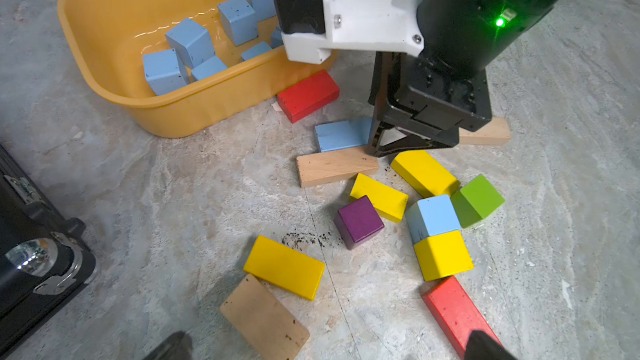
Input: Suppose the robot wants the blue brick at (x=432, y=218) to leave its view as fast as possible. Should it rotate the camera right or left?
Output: left
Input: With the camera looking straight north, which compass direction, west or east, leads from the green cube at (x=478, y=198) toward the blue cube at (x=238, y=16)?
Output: west
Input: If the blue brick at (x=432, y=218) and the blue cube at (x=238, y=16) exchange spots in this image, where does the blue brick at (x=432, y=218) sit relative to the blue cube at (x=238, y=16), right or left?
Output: left
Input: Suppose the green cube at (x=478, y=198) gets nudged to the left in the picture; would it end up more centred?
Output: yes
